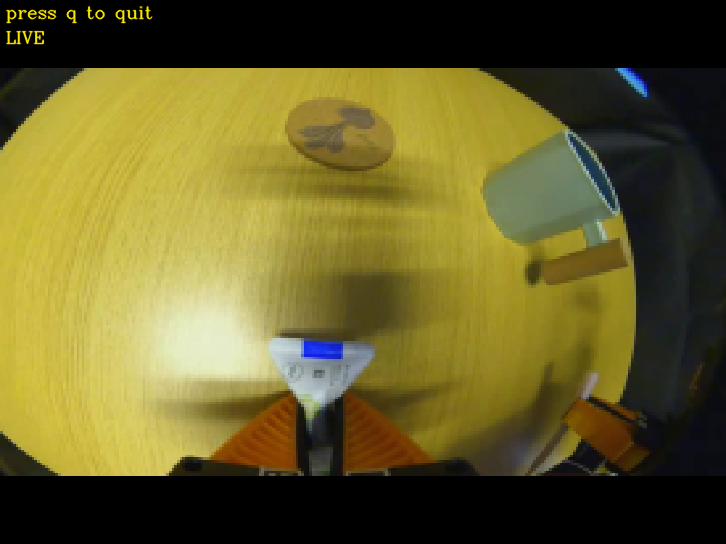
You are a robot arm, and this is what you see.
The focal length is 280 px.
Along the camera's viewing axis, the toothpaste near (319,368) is one hundred fifteen millimetres out.
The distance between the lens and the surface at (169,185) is one hundred thirty millimetres.
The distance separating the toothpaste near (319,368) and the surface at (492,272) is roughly one hundred fifty-five millimetres.
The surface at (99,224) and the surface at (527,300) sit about three hundred twenty-eight millimetres from each other.
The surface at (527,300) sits two hundred seven millimetres from the camera.
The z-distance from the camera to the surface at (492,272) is one hundred ninety-seven millimetres.
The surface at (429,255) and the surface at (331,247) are sixty-six millimetres apart.
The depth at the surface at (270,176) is one hundred fifty-four millimetres.
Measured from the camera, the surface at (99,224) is one hundred eight millimetres away.
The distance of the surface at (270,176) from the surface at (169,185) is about sixty-five millimetres.
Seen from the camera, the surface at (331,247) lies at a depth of one hundred fifty-eight millimetres.
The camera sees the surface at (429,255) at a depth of one hundred eighty millimetres.
